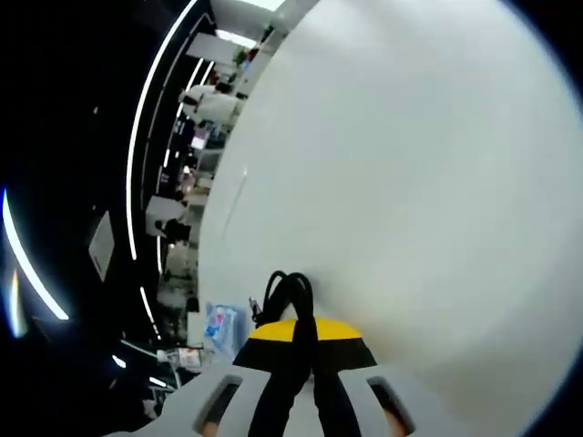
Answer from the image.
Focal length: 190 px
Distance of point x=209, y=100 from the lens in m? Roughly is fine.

Approximately 1.9 m.

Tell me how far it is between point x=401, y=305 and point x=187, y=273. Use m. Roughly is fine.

Approximately 5.7 m.

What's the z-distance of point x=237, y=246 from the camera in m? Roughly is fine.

Approximately 0.4 m.

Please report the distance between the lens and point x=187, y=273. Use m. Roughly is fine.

Approximately 4.6 m.

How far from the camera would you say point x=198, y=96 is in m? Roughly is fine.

Approximately 1.8 m.

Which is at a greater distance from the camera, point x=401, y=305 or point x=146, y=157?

Point x=146, y=157.

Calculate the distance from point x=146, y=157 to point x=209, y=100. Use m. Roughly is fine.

Approximately 3.7 m.

